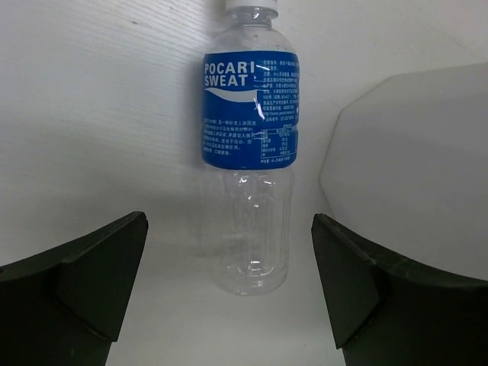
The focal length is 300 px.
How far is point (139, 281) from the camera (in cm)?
24.9
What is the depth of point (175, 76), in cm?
20.6
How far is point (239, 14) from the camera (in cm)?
17.6
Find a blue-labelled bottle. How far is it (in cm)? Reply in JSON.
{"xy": [252, 69], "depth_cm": 16.3}
